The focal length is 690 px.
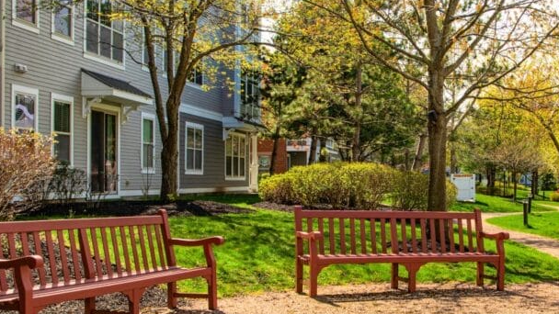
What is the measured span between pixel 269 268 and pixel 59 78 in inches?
422

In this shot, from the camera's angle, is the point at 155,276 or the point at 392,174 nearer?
the point at 155,276

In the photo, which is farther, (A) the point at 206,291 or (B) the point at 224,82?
(B) the point at 224,82

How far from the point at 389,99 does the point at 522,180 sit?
153ft

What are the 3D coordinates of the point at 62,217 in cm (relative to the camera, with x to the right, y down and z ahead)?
(-366, 106, 1275)

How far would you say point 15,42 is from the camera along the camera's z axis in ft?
53.9

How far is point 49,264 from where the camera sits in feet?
21.4

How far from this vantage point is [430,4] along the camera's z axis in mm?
10775

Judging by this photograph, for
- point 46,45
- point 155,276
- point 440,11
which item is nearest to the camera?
point 155,276

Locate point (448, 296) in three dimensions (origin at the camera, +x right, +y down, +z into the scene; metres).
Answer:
(2.05, 1.70, 8.19)

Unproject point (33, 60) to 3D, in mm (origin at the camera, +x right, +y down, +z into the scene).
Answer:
(-5499, -2194, 17072)

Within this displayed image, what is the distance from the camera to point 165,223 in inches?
288

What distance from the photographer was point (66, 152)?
710 inches

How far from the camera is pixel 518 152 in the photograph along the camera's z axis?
139ft

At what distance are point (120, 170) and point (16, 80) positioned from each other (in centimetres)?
472

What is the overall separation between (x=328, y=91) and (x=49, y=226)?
19.1 m

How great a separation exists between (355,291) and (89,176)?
11620 millimetres

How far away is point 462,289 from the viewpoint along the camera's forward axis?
8.61 m

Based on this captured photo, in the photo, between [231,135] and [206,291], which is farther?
[231,135]

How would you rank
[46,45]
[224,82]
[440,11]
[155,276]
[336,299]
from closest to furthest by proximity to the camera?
1. [155,276]
2. [336,299]
3. [440,11]
4. [46,45]
5. [224,82]

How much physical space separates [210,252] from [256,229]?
183 inches

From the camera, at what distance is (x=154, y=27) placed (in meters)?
16.4

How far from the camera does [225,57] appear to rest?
18.0 metres
